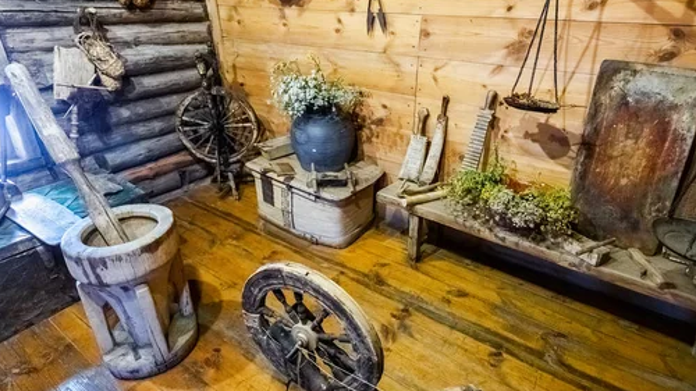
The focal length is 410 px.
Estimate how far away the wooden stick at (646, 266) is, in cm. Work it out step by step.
Edges: (629, 248), (665, 286)
Actual span ≈ 21.5 cm
Span in pixels = √((665 − 629)² + (286 − 248)²) = 52 px
Distance from the camera = focal length × actual span / span in pixels = 410 × 21.5 / 52 = 169.5 cm
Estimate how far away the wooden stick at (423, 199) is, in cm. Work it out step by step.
Edges: (399, 203), (446, 194)
Actual span ≈ 26.0 cm
Span in pixels = √((446 − 399)² + (203 − 194)²) = 48 px
Distance from the camera = focal length × actual span / span in pixels = 410 × 26.0 / 48 = 222.1 cm
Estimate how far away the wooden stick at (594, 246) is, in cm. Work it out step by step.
Edges: (574, 253), (614, 239)
Actual span ≈ 18.6 cm
Span in pixels = √((614 − 574)² + (253 − 239)²) = 42 px
Distance from the camera = focal length × actual span / span in pixels = 410 × 18.6 / 42 = 181.6 cm
